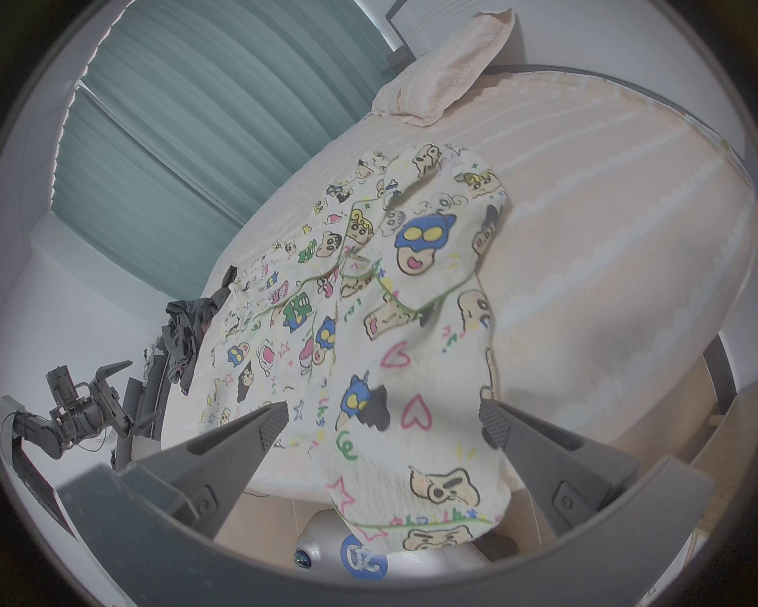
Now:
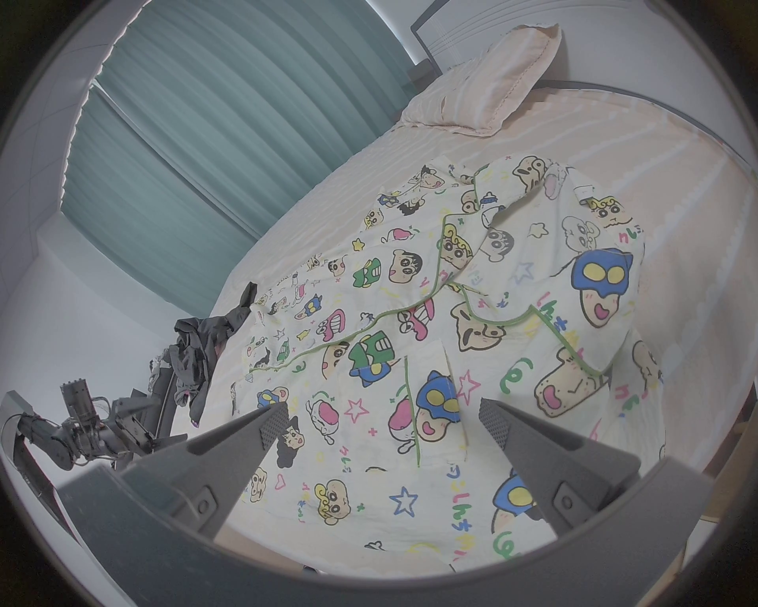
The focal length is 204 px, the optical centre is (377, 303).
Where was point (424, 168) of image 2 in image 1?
[360, 161]
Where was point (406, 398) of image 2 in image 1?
[311, 337]
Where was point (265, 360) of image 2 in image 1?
[236, 326]
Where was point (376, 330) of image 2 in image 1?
[301, 292]
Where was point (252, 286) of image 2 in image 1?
[233, 269]
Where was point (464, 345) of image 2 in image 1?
[342, 296]
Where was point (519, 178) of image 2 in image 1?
[415, 165]
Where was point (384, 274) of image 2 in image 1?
[315, 251]
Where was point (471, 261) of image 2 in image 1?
[372, 237]
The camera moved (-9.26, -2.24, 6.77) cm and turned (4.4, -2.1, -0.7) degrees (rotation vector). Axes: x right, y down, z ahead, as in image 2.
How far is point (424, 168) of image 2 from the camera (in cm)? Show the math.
Same point in image 1: (360, 161)
Lens distortion: too large to triangulate
Depth ≈ 28.9 cm
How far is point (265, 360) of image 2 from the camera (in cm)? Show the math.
Same point in image 1: (236, 326)
Lens distortion: too large to triangulate
Depth ≈ 30.6 cm
